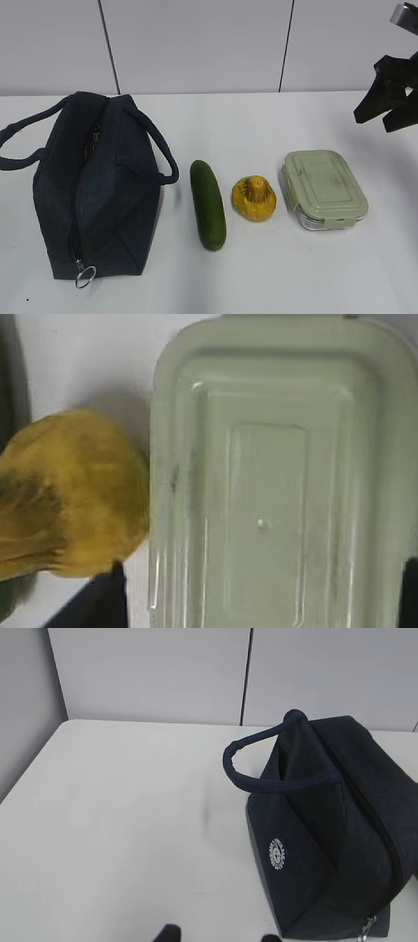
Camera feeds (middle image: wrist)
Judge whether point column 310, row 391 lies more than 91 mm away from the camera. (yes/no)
yes
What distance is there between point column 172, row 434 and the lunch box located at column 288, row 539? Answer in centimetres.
Measured point to point, point column 172, row 434 and the lunch box located at column 288, row 539 are 5.6 cm apart.
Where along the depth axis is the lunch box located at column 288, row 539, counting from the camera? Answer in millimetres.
The estimated depth of the lunch box located at column 288, row 539 from the camera is 223 mm.
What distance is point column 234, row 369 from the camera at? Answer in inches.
Point column 234, row 369 is at a depth of 8.9 in.
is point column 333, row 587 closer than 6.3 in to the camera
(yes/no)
no
